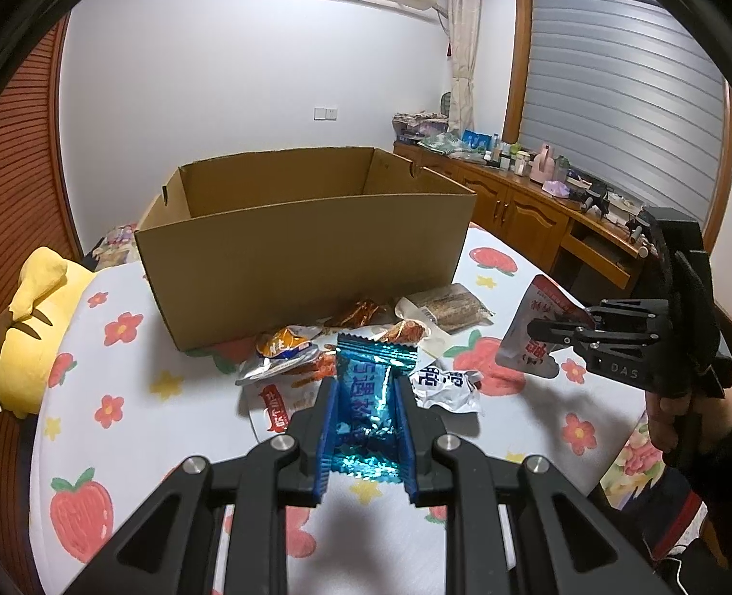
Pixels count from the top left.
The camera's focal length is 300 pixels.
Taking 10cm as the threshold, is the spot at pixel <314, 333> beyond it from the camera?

Yep

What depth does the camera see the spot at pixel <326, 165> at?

About 42.2cm

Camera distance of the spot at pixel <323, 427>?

About 8.7cm

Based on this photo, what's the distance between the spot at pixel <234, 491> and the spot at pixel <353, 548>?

About 12.0cm

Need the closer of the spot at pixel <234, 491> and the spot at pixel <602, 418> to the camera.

The spot at pixel <234, 491>

